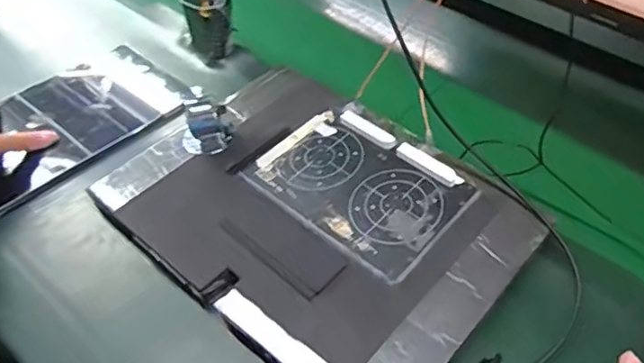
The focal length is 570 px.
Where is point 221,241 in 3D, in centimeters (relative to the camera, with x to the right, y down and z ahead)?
(-8.5, 5.2, 55.6)

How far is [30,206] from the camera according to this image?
0.639 meters

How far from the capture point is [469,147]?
0.572 m

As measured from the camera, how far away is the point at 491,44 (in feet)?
3.010

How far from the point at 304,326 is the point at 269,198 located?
138 mm

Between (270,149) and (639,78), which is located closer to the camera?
(270,149)

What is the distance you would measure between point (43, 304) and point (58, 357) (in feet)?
0.187

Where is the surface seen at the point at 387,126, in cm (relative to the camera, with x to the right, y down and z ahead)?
(7.5, -6.1, 62.4)

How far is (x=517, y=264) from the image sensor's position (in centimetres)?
49.5

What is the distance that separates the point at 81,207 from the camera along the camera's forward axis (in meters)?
0.626

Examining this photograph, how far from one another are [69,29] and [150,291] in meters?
0.500

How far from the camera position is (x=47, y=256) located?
0.603 metres

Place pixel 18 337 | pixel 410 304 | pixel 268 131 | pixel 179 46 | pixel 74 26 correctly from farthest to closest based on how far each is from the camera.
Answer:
1. pixel 74 26
2. pixel 179 46
3. pixel 268 131
4. pixel 18 337
5. pixel 410 304

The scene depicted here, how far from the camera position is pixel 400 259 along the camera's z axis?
51.3cm

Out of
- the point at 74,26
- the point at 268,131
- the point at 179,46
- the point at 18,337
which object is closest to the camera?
the point at 18,337

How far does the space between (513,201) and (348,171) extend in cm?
16.8

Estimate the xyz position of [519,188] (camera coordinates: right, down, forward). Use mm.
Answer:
(205, 8, 565)

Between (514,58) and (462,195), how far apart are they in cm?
46.9

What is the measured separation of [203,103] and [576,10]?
0.500 meters

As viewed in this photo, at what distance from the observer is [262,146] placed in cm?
62.2

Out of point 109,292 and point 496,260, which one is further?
point 109,292

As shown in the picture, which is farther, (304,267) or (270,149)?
(270,149)

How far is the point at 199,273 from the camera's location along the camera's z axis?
1.771ft
